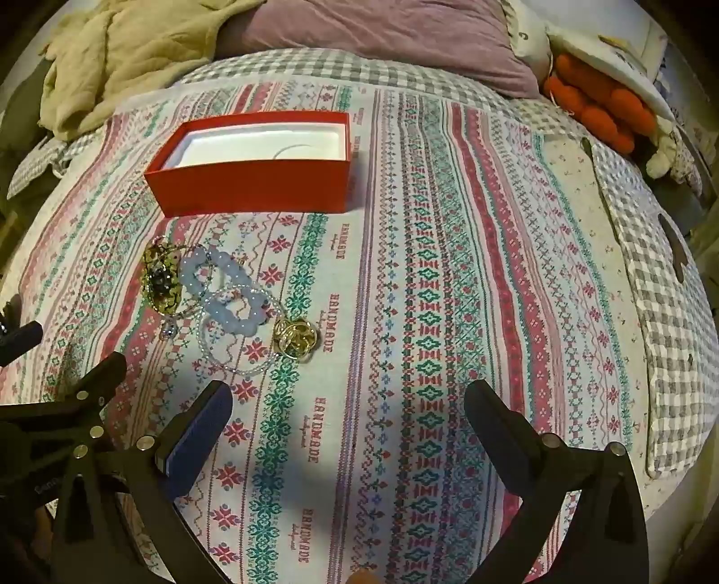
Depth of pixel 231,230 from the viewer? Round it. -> 22 centimeters
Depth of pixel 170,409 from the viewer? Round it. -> 15 centimeters
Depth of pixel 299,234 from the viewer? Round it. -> 22 centimeters
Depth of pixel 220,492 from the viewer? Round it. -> 13 centimeters
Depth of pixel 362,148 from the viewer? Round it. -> 28 centimeters
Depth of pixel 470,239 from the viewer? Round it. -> 23 centimeters
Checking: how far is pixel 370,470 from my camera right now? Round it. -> 14 centimeters
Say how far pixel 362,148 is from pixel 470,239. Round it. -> 16 centimeters
